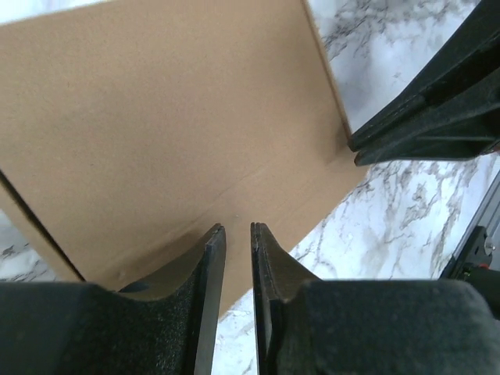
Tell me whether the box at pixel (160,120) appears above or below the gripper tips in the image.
above
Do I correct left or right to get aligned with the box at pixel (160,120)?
left
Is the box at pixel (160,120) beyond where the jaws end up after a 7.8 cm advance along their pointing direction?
no
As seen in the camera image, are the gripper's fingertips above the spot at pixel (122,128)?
no
